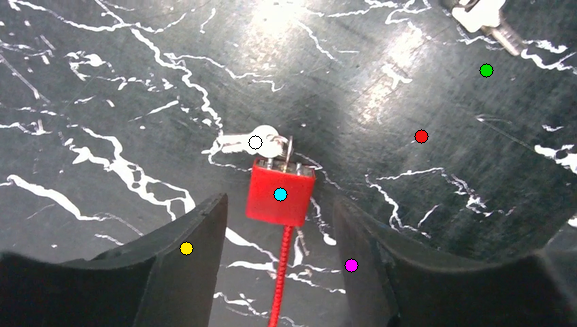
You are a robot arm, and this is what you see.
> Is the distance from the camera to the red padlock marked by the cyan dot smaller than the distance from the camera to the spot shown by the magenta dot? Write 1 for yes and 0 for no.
0
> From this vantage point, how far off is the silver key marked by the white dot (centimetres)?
The depth is 16.7 cm.
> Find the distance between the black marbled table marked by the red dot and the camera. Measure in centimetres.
About 16.1 cm from the camera.
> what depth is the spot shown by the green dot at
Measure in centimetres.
Its depth is about 14.9 cm.
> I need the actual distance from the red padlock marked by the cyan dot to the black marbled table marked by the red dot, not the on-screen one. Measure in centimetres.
Just about 8.4 cm.
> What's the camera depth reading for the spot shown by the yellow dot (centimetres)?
It's roughly 8.9 cm from the lens.
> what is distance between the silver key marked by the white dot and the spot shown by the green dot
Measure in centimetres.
The distance is about 12.7 cm.
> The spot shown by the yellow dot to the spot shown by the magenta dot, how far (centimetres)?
Best guess: 5.9 cm.
